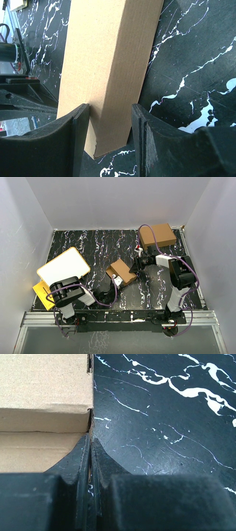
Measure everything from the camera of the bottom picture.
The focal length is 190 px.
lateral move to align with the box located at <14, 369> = 5.9 cm to the left
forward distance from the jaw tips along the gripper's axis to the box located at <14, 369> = 4.1 cm
